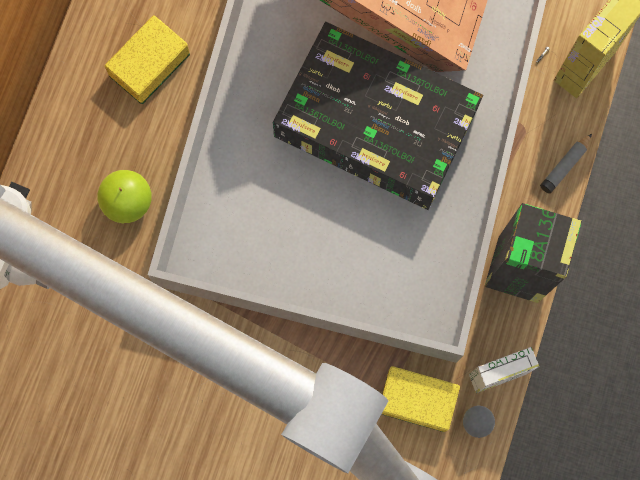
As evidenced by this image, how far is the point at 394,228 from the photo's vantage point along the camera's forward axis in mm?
1645

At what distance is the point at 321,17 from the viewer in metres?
1.706

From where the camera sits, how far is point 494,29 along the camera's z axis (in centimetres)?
170.5

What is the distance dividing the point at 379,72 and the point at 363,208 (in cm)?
17.8

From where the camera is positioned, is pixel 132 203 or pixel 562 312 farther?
pixel 562 312

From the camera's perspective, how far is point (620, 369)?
7.463 ft

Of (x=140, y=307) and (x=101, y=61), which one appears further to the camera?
(x=101, y=61)

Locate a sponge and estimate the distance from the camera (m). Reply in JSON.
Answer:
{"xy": [147, 59], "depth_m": 1.652}

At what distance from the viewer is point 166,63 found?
5.416 ft

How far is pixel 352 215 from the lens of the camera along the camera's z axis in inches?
64.90

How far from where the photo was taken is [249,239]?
1640mm

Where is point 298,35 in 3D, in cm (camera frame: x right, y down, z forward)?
(-2.9, -27.5, 170.0)

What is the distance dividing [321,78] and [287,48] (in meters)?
0.104

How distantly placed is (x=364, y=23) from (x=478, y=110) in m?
0.204

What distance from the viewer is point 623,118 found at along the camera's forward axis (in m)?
2.375

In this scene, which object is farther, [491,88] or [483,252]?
[491,88]

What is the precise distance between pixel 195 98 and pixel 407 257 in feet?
1.160

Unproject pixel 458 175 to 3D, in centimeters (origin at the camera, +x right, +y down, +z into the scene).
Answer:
(18.2, -8.5, 166.1)
